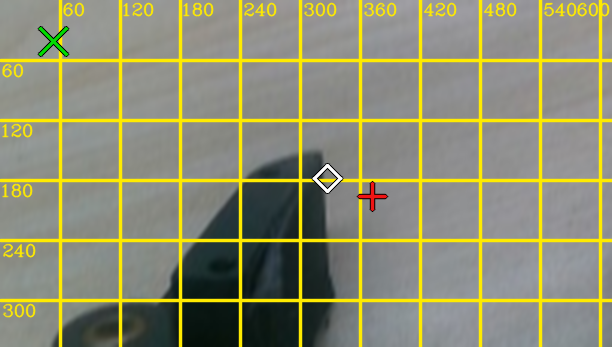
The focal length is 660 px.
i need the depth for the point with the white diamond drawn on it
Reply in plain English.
It's roughly 124 mm from the lens.
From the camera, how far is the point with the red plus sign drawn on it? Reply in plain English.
Depth: 121 mm.
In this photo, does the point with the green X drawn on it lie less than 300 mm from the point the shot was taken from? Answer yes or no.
Yes.
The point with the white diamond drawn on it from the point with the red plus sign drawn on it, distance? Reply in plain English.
They're about 9 mm apart.
